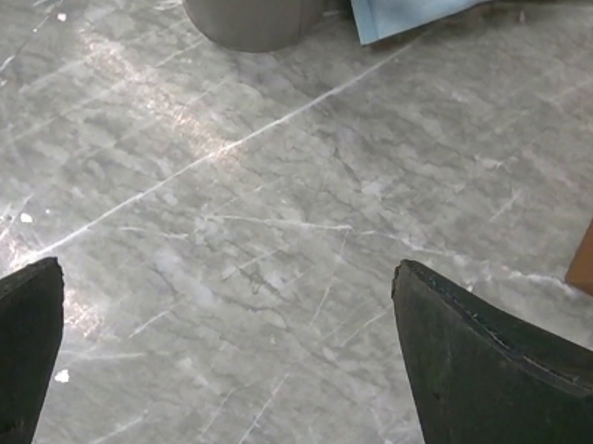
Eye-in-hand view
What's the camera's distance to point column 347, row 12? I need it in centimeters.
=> 39.2
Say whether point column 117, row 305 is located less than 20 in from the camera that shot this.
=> yes
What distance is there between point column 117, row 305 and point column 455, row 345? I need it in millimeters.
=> 301
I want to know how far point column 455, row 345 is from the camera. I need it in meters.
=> 0.110
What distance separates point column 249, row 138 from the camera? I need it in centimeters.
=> 38.3
